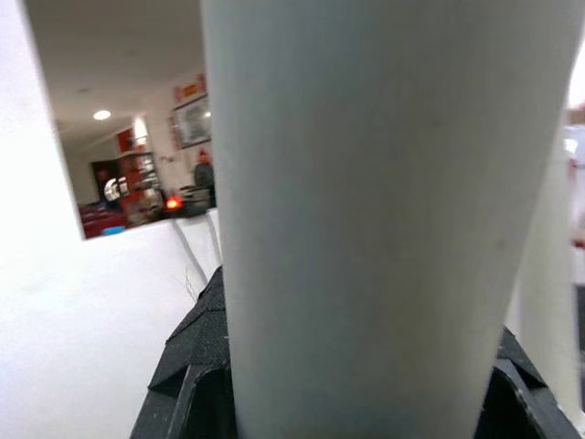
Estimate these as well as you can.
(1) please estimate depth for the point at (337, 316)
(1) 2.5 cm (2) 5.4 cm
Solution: 2
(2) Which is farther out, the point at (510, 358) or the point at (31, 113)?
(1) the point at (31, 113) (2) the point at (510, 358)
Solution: 1
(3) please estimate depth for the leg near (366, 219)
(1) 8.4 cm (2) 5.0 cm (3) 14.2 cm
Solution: 2
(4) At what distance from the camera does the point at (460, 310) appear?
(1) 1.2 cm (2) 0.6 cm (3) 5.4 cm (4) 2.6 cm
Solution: 3
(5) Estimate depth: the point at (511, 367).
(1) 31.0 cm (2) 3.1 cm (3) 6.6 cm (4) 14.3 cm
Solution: 3
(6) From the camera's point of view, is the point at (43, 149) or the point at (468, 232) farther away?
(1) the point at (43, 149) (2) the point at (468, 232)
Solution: 1
